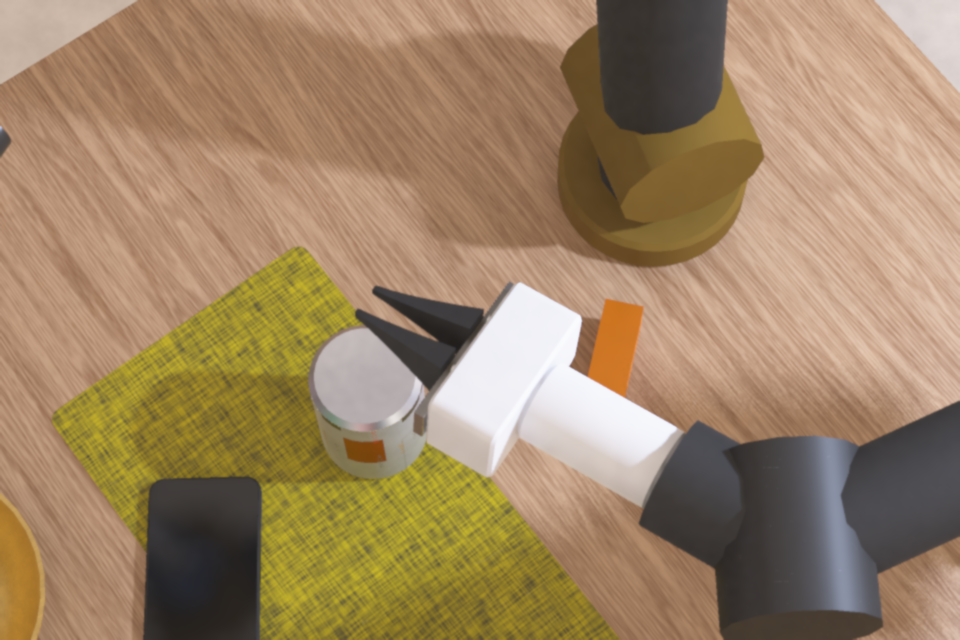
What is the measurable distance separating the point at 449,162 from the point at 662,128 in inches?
8.95

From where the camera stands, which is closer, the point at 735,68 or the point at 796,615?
the point at 796,615

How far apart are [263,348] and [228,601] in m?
0.19

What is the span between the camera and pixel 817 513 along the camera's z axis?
0.97 metres

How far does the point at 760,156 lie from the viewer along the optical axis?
1.38 m

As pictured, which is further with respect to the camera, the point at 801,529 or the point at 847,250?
the point at 847,250

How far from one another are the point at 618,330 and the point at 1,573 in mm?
451

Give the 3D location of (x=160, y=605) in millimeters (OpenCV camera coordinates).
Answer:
(-215, 192, 1377)

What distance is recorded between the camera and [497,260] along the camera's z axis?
147.8 cm

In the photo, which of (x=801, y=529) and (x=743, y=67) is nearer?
(x=801, y=529)

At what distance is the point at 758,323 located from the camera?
1.46 m

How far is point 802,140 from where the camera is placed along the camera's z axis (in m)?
1.51

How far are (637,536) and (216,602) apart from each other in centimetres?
28.9

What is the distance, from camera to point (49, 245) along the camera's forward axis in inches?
58.52

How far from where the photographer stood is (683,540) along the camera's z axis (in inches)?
39.23

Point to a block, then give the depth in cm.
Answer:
(616, 345), 141.0 cm

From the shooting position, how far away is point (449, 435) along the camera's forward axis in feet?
3.34

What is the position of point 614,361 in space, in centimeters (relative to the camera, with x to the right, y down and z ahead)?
(9.2, 2.8, 140.5)
